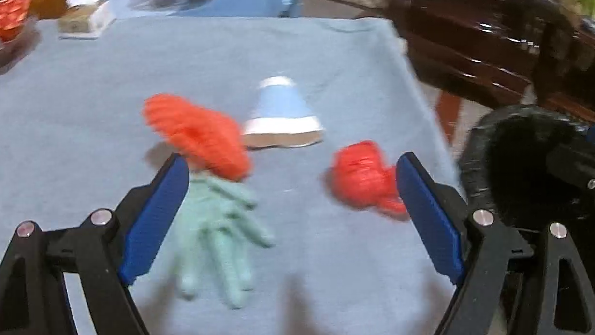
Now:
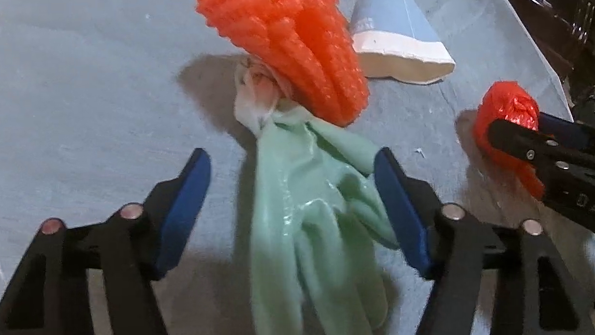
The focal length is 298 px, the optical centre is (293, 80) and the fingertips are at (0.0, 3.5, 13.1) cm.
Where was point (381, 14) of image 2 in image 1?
[266, 105]
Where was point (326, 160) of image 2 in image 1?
[217, 198]
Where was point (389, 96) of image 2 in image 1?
[272, 157]
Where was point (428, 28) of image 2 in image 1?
[304, 108]
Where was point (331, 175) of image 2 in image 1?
[220, 206]
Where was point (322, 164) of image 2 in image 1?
[214, 200]
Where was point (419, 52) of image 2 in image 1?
[291, 127]
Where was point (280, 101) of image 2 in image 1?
[193, 169]
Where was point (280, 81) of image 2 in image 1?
[194, 158]
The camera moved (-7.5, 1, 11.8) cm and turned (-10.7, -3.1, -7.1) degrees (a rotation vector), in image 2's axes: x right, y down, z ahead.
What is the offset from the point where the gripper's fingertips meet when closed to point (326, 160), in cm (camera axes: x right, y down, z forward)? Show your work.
Match in image 1: (217, 198)
Lens distortion: too large to triangulate
Estimated depth ≈ 12.9 cm
Right of the camera ≈ 1.5 cm
Down from the camera ≈ 3.6 cm
From the fingertips = (right, down, depth) - fingertips = (1.5, 3.6, 12.9) - (0.0, 3.5, 13.1) = (1.5, 0.1, -0.2) cm
If I closed now, would that point be between the fingertips? yes
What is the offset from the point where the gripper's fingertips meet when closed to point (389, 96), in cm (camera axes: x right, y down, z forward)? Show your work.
Match in image 1: (272, 157)
Lens distortion: small
With the camera's turn undone = (272, 157) rotated by (10.7, 3.1, 7.1) degrees = (283, 98)
Disparity in x = 283 - 389 = -106 px
Pixels from centre = 283 - 293 = -10 px
Depth = (focal length × move right - pixels from centre × move ahead) / disparity = (298 × (-7.5) - (-10) × 11.8) / (-106) = (-2235 - (-118)) / (-106) = -2117 / (-106) = 20.0 cm
Right of the camera ≈ 6.7 cm
Down from the camera ≈ 1.1 cm
From the fingertips = (right, down, depth) - fingertips = (6.7, 1.1, 20.0) - (0.0, 3.5, 13.1) = (6.7, -2.4, 6.9) cm
If I closed now, would that point be between the fingertips? no
